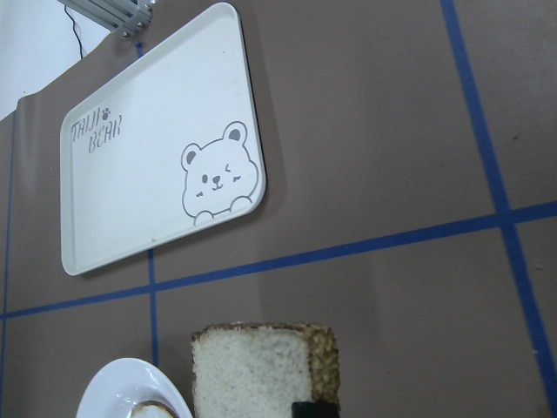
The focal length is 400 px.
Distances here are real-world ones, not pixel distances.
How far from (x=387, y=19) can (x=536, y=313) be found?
0.279 m

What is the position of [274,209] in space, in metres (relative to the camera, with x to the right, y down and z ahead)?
(-0.004, 0.002, 0.406)

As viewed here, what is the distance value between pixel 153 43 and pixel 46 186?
33.0cm

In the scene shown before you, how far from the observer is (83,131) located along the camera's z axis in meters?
0.615

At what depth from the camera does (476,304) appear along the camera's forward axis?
0.292 m

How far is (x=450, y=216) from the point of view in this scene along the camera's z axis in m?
0.312

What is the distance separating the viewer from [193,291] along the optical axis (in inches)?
17.80

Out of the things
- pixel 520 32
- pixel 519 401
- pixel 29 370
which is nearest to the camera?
pixel 519 401

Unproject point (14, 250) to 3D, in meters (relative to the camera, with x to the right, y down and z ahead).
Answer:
(-0.478, 0.077, 0.724)

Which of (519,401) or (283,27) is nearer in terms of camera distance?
(519,401)

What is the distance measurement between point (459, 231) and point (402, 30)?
0.189 m

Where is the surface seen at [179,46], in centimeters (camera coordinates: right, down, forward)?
(-12.5, -20.3, 50.7)

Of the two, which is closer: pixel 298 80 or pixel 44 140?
pixel 298 80

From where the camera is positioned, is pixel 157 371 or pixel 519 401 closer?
pixel 519 401

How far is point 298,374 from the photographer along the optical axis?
0.424ft

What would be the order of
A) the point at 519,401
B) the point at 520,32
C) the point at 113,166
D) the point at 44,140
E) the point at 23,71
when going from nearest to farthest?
the point at 519,401, the point at 520,32, the point at 113,166, the point at 44,140, the point at 23,71

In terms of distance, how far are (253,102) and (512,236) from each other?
11.00 inches

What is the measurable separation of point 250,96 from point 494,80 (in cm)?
23.4

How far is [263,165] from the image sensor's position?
1.348ft

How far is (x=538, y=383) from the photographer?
0.862ft

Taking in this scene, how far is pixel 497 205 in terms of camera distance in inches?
11.53

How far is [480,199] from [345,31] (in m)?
0.213

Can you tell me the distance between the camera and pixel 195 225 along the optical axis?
0.452 meters
